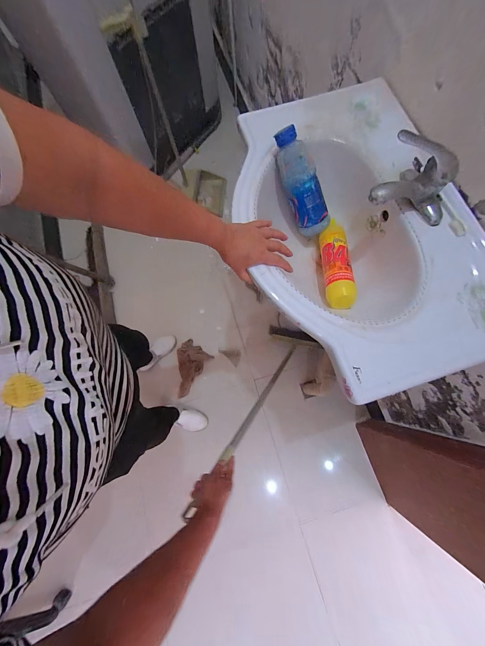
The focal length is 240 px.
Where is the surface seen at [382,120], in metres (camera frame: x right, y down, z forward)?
(0.303, -0.439, 0.527)

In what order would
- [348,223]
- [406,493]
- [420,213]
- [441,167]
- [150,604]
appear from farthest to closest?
[406,493] → [348,223] → [420,213] → [441,167] → [150,604]

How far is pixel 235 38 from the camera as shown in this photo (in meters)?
1.55

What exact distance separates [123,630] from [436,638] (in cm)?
113.8

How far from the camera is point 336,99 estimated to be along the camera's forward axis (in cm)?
54.6

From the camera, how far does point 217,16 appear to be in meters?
1.66

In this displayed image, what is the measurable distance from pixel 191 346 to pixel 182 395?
0.823 ft

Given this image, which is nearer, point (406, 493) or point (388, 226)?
point (388, 226)

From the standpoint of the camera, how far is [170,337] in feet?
4.22

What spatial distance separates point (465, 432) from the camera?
0.67 m

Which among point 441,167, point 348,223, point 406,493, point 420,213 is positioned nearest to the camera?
point 441,167

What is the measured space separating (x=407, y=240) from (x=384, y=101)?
13.00 inches

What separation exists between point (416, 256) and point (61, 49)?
5.596 ft

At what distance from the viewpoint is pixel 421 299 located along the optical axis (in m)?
0.43

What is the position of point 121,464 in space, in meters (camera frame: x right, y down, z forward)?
(-0.341, 0.400, 0.687)

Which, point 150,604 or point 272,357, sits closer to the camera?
point 150,604

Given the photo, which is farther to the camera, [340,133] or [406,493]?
[406,493]

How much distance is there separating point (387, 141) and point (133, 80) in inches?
50.71

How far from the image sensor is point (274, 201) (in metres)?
0.54

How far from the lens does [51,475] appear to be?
0.562 feet

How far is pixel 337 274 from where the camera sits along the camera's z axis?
504 millimetres

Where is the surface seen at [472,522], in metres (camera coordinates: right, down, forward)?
(0.864, 0.750, 0.913)

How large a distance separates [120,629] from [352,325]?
18.62 inches
